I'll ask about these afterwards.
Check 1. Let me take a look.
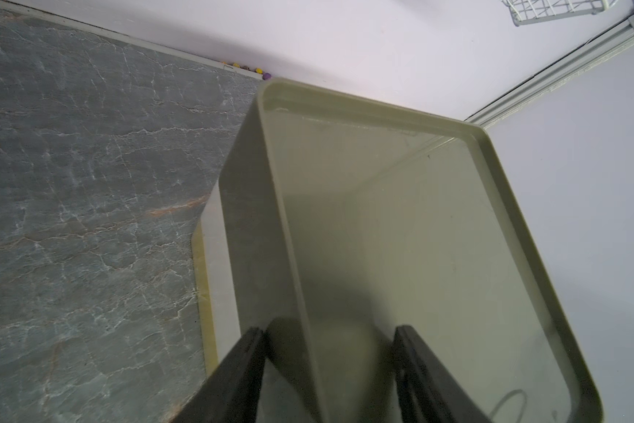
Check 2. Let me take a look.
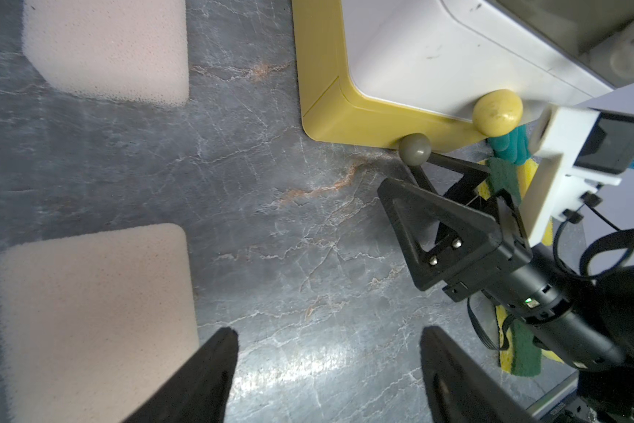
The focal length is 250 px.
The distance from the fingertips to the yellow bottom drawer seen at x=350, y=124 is 138 millimeters.
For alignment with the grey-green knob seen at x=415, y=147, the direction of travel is right.
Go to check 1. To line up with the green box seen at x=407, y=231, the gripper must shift right.
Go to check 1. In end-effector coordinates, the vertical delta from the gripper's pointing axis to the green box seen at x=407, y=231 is 18 millimeters up.
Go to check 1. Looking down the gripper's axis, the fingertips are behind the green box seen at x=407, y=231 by 44 millimeters.
